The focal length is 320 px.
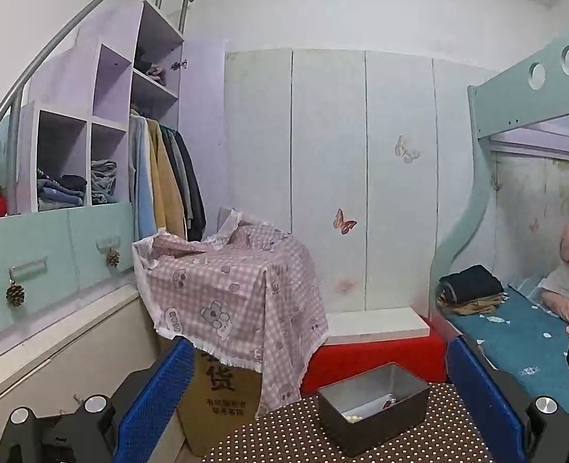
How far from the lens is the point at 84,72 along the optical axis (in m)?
0.83

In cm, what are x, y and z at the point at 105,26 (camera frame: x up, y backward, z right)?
(82.8, -93.2, -75.1)

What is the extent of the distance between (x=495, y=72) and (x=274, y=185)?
1554 mm

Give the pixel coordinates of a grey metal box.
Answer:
(373, 407)

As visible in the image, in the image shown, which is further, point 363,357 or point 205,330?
point 363,357

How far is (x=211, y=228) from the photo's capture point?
1634mm

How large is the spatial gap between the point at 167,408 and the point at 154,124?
133.0 centimetres

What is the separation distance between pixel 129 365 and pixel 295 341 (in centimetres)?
58.4

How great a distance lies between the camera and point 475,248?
159.8 cm

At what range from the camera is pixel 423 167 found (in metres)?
1.59

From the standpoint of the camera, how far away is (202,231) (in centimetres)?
155.8

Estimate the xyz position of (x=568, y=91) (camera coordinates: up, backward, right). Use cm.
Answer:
(53.2, -69.8, 97.9)

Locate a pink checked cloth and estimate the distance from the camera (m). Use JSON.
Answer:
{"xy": [230, 286], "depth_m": 0.941}

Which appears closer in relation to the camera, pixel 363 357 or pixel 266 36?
pixel 363 357

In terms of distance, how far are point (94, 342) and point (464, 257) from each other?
180.0cm

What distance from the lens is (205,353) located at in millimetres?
1014

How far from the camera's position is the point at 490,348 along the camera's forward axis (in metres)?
1.02

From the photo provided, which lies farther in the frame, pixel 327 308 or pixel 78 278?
pixel 327 308

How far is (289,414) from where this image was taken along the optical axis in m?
0.45
